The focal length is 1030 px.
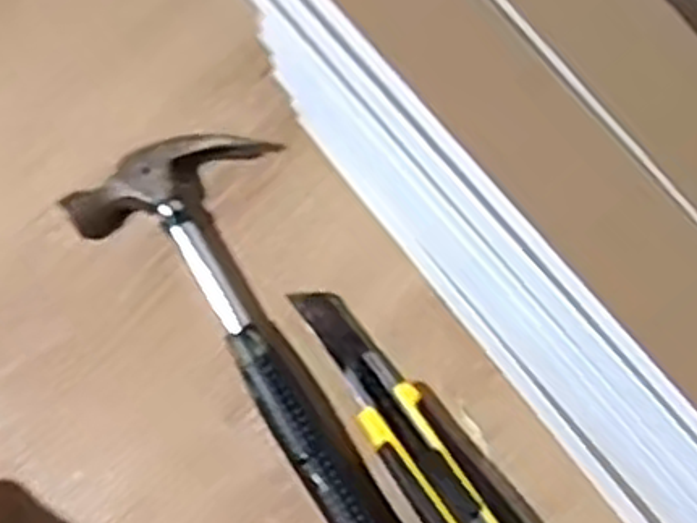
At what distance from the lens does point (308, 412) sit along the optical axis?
0.455m

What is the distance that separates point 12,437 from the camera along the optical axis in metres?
0.443

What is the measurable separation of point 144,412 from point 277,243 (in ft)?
0.330

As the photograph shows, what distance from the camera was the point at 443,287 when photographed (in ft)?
1.571

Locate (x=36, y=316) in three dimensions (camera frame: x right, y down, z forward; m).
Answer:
(-0.142, 0.025, 0.456)

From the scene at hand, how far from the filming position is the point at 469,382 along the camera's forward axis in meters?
0.487

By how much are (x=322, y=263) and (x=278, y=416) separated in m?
0.079

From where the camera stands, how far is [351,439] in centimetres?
46.5

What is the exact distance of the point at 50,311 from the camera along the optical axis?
45.7 centimetres

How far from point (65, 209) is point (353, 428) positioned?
0.537 ft

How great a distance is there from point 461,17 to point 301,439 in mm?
188

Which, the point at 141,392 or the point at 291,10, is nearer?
the point at 291,10

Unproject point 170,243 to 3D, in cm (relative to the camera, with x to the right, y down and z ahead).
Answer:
(-8.1, -0.8, 46.1)

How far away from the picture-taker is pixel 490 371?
1.601ft

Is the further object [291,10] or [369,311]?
[369,311]

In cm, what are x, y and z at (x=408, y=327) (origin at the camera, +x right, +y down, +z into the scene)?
(2.8, 3.2, 48.8)

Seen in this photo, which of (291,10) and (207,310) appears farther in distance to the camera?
(207,310)

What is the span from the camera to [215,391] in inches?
18.04

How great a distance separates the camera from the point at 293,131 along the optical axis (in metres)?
0.494

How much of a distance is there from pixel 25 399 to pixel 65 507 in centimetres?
5.2

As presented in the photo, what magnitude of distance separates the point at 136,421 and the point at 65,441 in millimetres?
33
